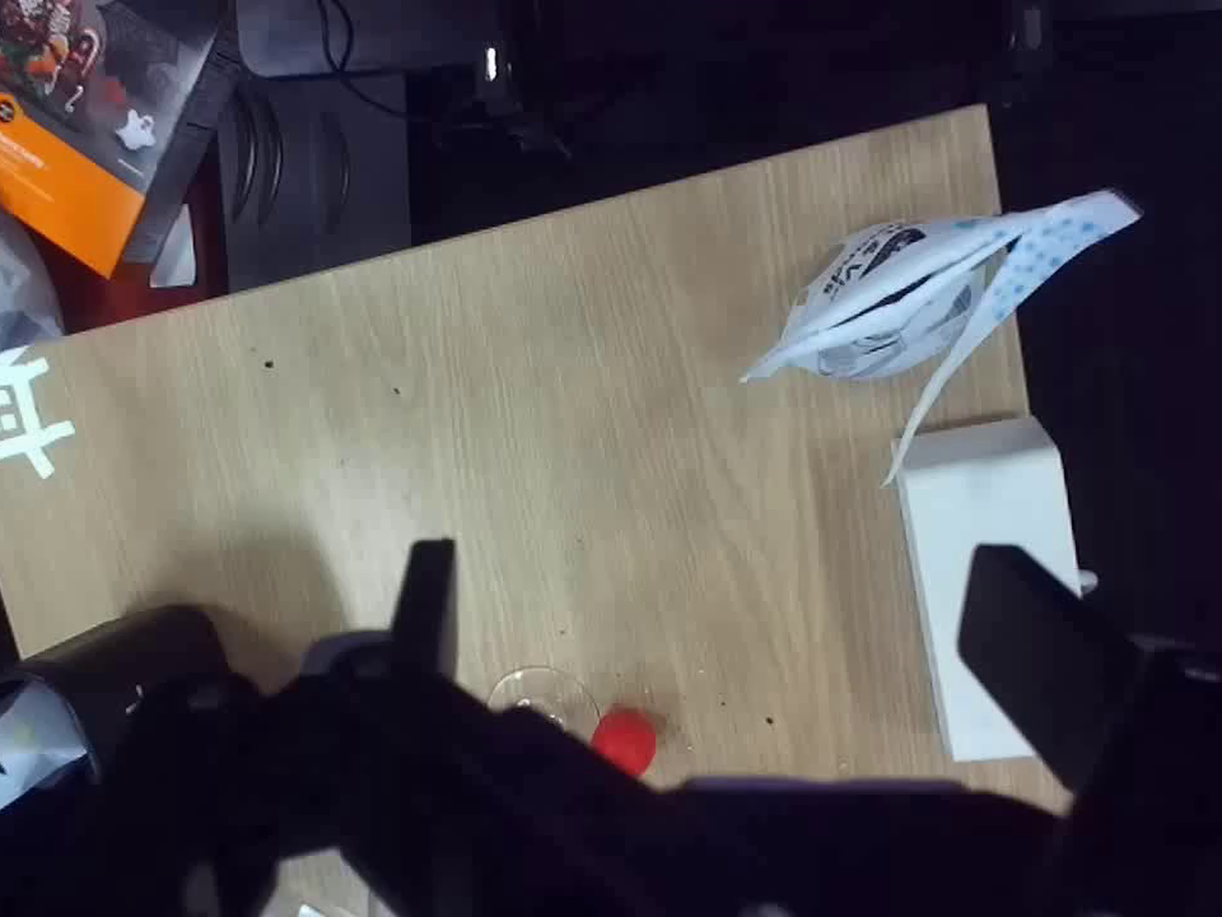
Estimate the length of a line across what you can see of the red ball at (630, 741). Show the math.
Actual size ~ 4.1 cm
Endpoints: (601, 718), (652, 758)
Apparent size = sqrt((652 - 601)**2 + (758 - 718)**2) = 65 px
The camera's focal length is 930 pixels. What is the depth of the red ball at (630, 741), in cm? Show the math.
Depth = focal length * actual size / apparent size = 930 * 4.1 / 65 = 58.7 cm
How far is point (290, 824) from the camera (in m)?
0.11
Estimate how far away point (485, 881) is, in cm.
9.2
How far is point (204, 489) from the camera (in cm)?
66.3
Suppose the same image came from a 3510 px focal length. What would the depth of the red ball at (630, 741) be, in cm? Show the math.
Depth = focal length * actual size / apparent size = 3510 * 4.1 / 65 = 221.4 cm
